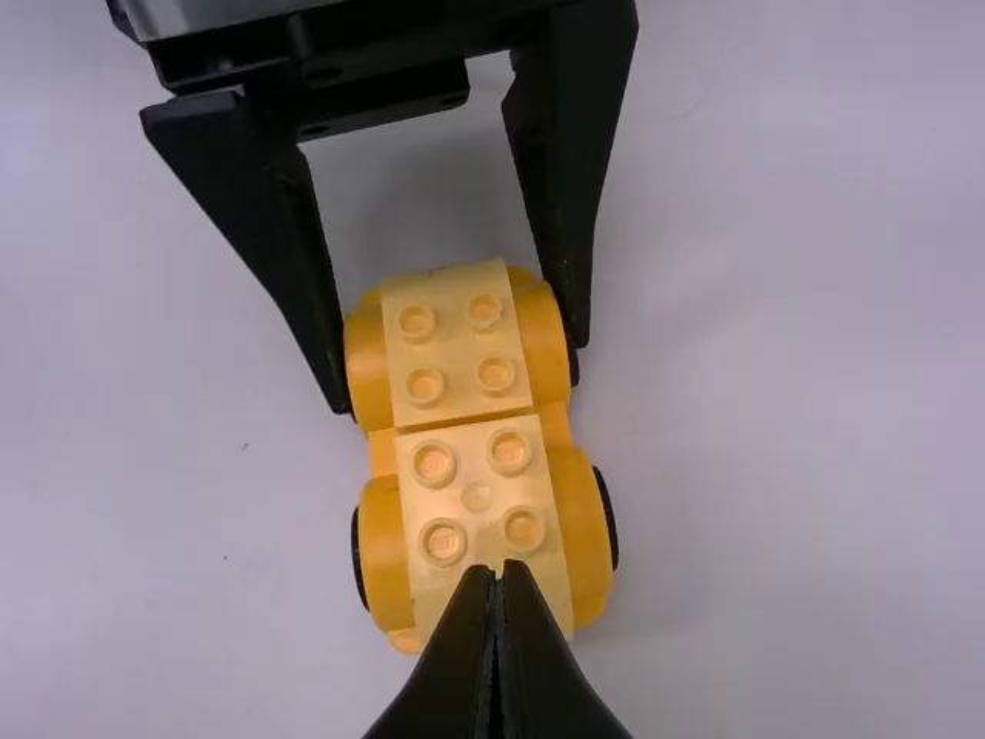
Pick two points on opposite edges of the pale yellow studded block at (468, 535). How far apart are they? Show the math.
Actual size ≈ 3.2 cm
Edge pixels: (406, 543), (557, 524)
Size in pixels = sqrt((557 - 406)^2 + (543 - 524)^2) = 152 px
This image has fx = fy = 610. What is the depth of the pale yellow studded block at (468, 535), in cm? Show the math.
Depth = focal length * actual size / size in pixels = 610 * 3.2 / 152 = 12.8 cm
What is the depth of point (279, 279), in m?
0.13
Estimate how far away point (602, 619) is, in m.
0.15
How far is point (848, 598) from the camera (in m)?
0.15
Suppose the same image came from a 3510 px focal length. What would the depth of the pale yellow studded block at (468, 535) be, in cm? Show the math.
Depth = focal length * actual size / size in pixels = 3510 * 3.2 / 152 = 73.9 cm
